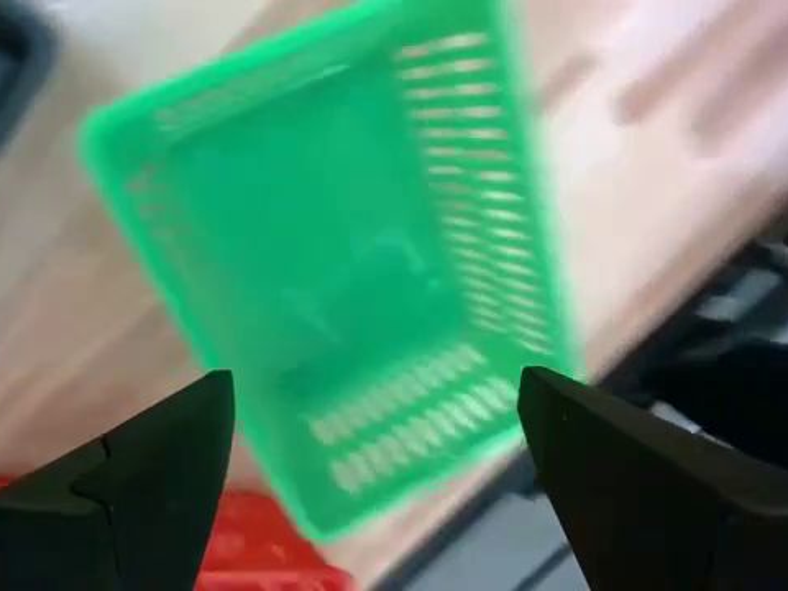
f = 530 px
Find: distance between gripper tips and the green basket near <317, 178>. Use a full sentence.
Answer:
From the end effector fingertips to the green basket near <317, 178> it is 11.6 cm.
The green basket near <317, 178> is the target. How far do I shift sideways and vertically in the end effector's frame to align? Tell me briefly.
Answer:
Shift 1.5 cm to the left and 3.0 cm up.
